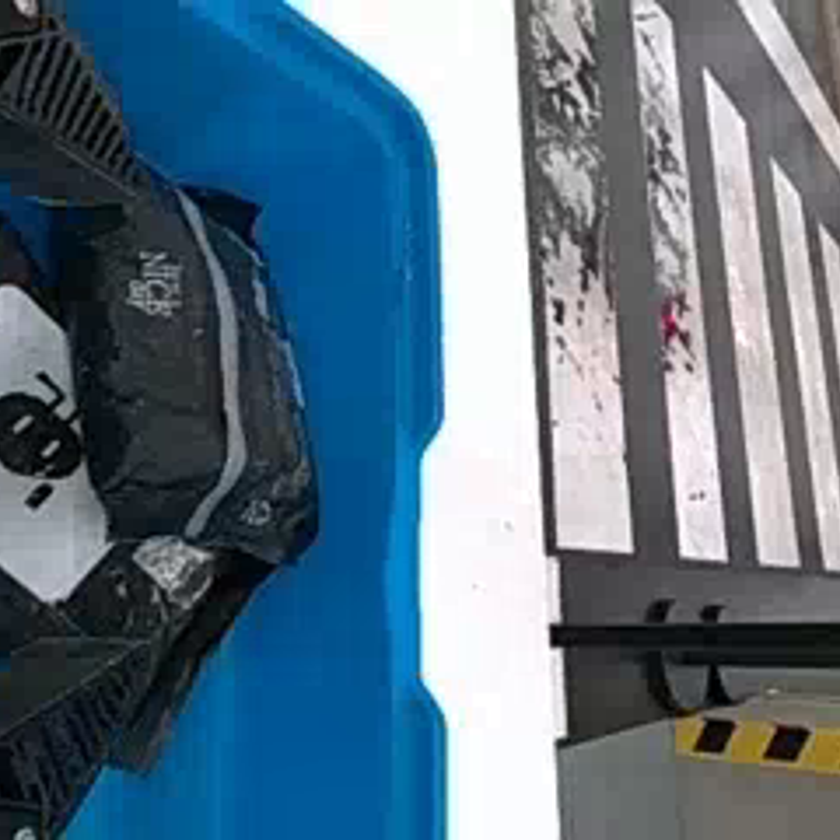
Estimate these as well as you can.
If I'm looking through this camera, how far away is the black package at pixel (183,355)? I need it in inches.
The black package at pixel (183,355) sits about 8.1in away.
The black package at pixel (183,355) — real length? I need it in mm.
105mm, roughly.
